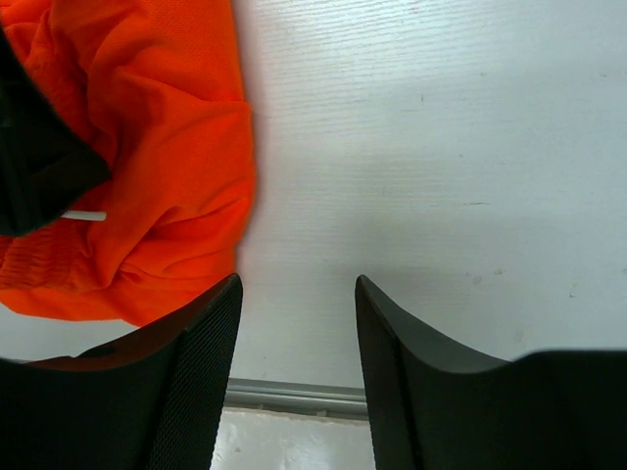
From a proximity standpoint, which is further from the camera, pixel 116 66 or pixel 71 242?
pixel 71 242

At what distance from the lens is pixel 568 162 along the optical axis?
23.4 centimetres

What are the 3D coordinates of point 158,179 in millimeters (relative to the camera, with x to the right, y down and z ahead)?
(-97, -38, 239)

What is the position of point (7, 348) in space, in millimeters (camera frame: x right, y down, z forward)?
(-317, 111, 393)

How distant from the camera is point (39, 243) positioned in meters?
0.292

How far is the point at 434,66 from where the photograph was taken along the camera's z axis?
233mm

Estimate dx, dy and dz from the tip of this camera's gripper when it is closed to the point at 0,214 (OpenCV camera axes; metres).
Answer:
(-0.135, -0.028, 0.022)

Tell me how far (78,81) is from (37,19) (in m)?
0.055

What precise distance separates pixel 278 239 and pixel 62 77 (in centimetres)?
17.6

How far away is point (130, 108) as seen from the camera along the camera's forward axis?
227mm

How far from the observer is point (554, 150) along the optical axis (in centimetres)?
23.4

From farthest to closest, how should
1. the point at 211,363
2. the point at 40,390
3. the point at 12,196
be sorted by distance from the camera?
the point at 12,196
the point at 211,363
the point at 40,390

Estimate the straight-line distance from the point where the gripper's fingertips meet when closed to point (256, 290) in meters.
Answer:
0.166

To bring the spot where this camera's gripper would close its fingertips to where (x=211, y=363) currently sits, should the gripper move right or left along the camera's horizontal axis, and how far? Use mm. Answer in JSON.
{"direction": "left", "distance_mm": 22}

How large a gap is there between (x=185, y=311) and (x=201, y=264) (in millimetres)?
177

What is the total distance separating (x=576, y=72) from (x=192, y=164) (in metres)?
0.233

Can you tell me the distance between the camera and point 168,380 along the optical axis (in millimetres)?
75

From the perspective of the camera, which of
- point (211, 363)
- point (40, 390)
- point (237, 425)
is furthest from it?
point (237, 425)

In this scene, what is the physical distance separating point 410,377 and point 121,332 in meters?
0.358

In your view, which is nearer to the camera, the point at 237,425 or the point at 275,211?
the point at 275,211

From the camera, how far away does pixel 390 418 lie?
3.16 inches

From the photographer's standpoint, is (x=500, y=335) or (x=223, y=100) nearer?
(x=223, y=100)

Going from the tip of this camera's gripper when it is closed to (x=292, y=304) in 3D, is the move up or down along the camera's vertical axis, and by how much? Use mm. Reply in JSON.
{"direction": "down", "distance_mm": 34}

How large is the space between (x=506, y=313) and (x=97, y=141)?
30.9 cm

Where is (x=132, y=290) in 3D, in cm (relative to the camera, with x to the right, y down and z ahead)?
(-14.7, 4.0, 30.9)

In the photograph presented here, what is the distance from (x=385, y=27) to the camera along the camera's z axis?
0.232 meters

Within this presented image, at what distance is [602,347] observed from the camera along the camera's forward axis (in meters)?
0.264
